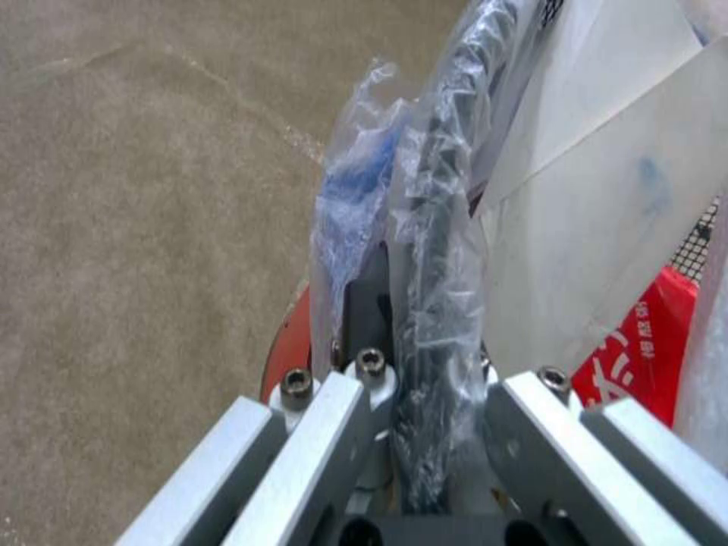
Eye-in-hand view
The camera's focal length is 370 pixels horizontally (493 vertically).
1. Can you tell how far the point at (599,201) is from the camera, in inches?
That's 6.0 inches.
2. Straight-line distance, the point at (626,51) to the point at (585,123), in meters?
Straight line: 0.024 meters.
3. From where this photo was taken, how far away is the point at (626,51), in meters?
0.141 meters, roughly.
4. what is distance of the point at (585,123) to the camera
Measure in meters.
The point at (585,123) sits about 0.146 meters away.
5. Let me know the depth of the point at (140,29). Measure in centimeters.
76.3 centimeters, roughly.
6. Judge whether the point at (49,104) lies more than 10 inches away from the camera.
Yes.
